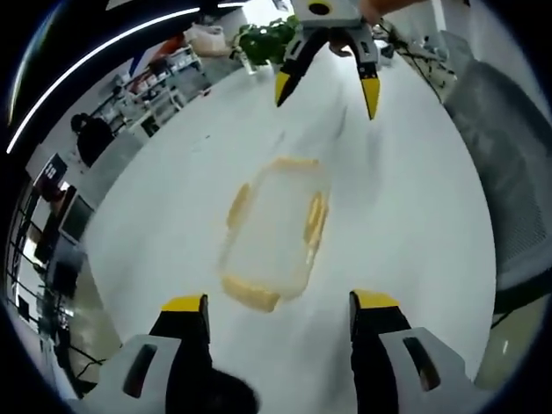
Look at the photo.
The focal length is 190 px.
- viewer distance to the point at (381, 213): 194 mm
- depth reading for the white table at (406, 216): 179 mm
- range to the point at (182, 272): 236 mm
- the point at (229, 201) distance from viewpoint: 285 mm
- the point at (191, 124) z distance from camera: 626 mm
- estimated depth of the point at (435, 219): 161 mm
